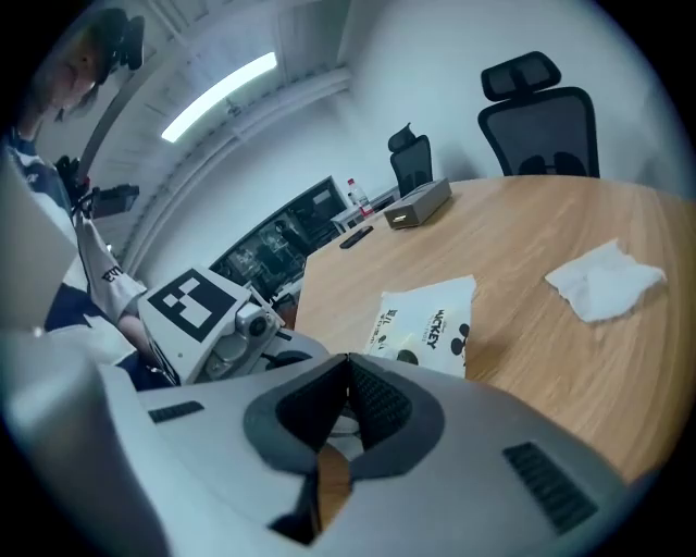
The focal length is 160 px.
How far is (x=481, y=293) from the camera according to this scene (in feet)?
0.553

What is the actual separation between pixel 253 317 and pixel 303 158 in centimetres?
295.8

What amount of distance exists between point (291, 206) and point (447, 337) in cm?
296.5

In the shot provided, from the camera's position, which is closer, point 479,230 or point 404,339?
point 404,339

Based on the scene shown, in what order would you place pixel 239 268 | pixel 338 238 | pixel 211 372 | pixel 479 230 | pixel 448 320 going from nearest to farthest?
1. pixel 211 372
2. pixel 448 320
3. pixel 479 230
4. pixel 338 238
5. pixel 239 268

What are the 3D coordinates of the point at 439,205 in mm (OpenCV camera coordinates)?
(296, -227, 460)

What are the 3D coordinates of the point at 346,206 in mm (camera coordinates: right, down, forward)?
(-17, -1220, 2733)

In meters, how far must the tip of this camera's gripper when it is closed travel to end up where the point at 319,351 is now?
0.058

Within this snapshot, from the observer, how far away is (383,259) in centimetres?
39.2

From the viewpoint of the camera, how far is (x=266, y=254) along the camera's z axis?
9.387ft

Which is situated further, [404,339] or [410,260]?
[410,260]

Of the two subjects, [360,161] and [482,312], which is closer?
[482,312]

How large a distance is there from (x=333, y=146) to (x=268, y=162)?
3.579 ft

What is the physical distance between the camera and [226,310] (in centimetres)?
11.6

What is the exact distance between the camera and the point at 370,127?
75.61 inches

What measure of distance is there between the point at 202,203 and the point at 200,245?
75.2 cm

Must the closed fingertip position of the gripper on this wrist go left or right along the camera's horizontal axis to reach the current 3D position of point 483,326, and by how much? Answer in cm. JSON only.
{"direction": "right", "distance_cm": 14.8}

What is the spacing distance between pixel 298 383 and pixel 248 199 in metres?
3.091

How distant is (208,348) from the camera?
8.8 cm

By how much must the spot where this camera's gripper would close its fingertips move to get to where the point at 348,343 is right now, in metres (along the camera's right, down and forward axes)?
(0.009, 0.047, 0.126)

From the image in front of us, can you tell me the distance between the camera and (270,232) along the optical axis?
2710mm

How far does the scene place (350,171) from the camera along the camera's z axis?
2.486 meters

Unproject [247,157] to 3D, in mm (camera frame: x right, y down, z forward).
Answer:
(-1612, -1918, 2060)

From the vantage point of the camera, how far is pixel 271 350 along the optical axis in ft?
0.449

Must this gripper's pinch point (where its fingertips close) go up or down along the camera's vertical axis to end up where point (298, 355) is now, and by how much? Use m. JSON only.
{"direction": "down", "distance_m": 0.022}

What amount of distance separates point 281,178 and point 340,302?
279.5cm

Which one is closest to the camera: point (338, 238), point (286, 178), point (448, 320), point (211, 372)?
point (211, 372)
